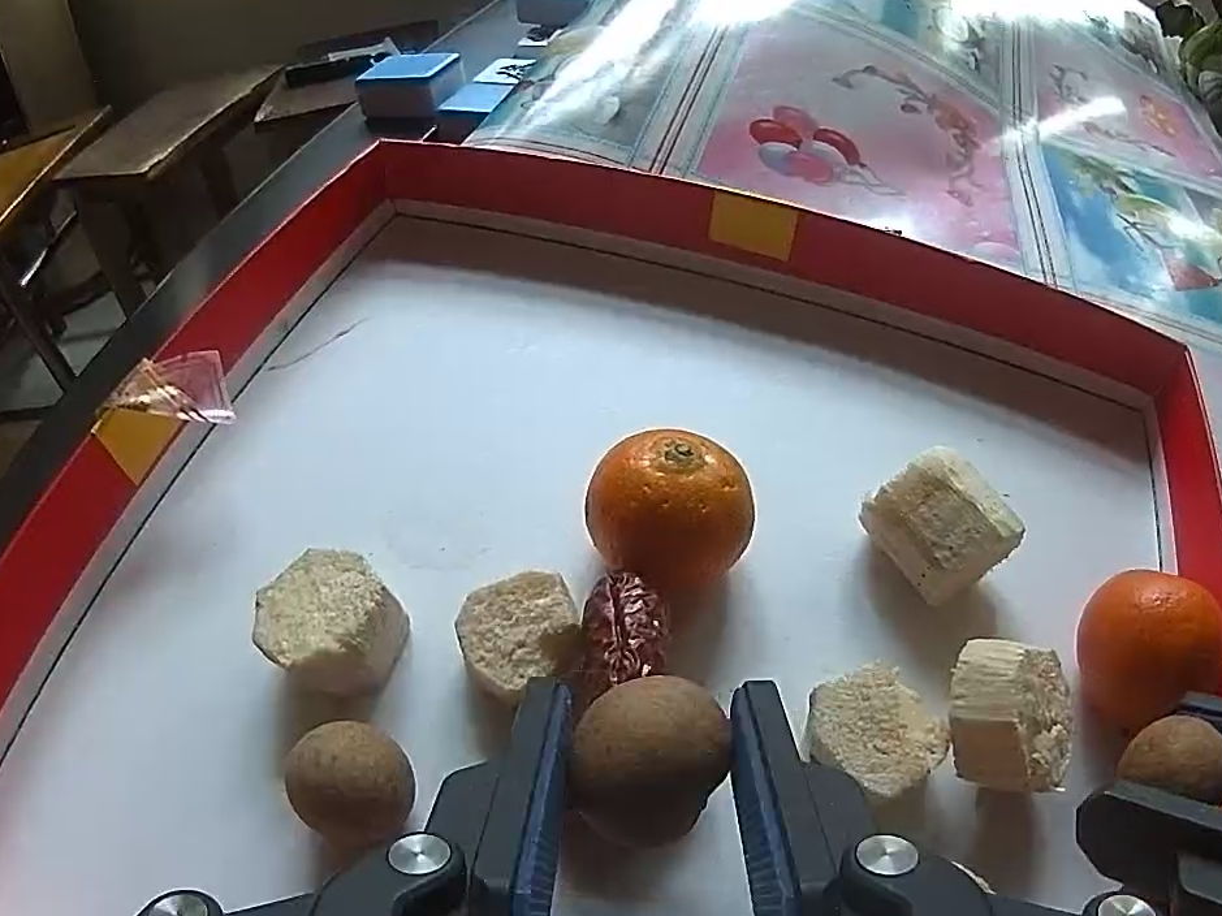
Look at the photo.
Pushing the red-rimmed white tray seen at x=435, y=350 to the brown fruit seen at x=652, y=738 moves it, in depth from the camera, closer
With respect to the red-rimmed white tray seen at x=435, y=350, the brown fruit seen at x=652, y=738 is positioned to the right in the frame.
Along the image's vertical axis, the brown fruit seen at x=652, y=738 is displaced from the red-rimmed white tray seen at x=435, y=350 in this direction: down.
